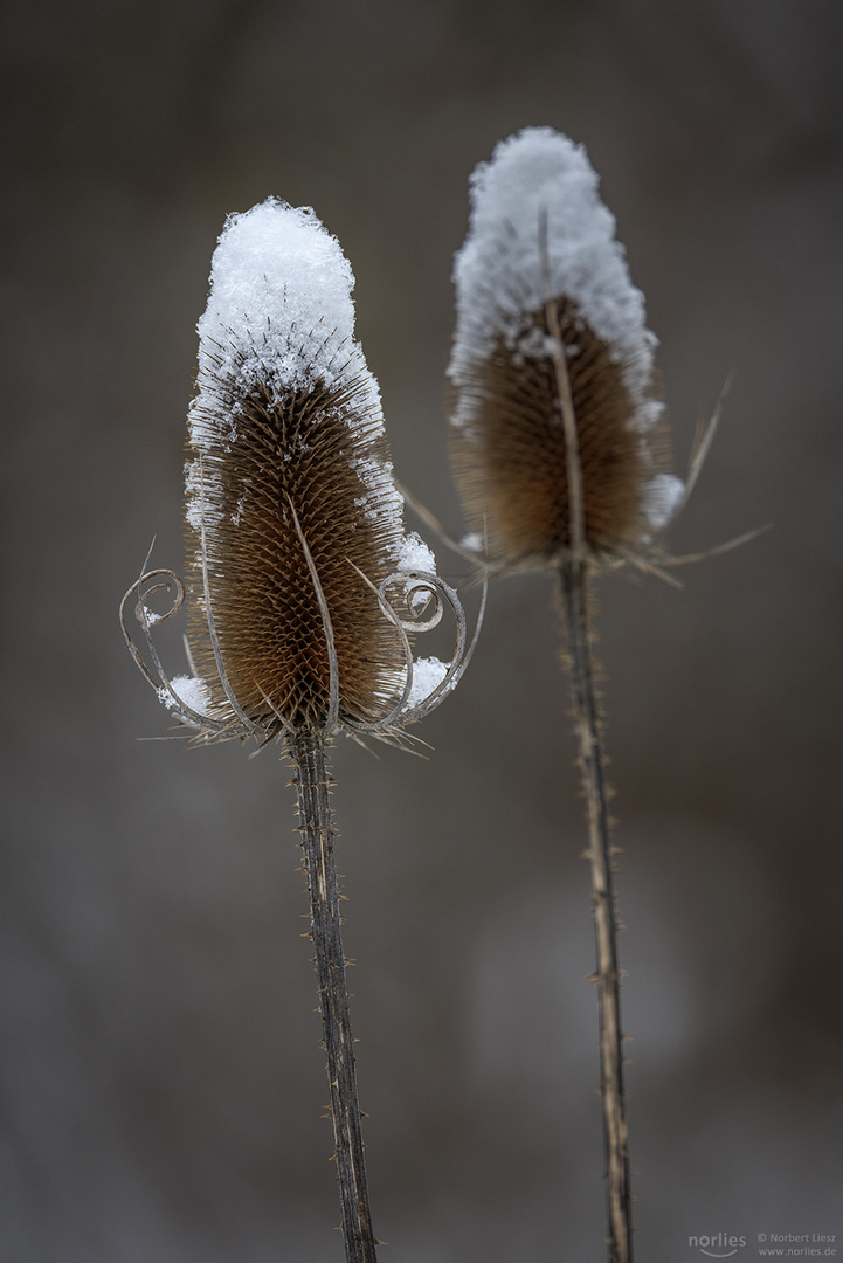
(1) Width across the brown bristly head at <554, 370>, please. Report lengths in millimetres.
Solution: My estimate is 31 millimetres.
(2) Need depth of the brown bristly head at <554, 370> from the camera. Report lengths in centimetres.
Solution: It's 22.5 centimetres away.
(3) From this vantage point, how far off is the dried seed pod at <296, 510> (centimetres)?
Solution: I'd say 26.9 centimetres.
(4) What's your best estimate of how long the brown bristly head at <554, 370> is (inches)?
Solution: Maybe 2.6 inches.
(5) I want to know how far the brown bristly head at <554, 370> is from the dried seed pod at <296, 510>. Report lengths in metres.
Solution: About 0.063 metres, straight-line.
